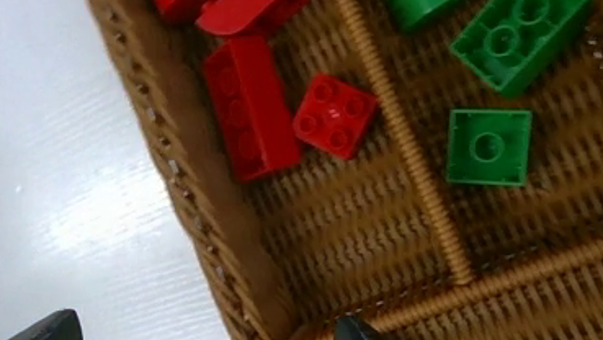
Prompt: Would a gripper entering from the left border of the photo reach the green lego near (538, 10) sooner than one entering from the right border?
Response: no

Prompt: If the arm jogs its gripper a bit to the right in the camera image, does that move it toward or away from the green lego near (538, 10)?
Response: toward

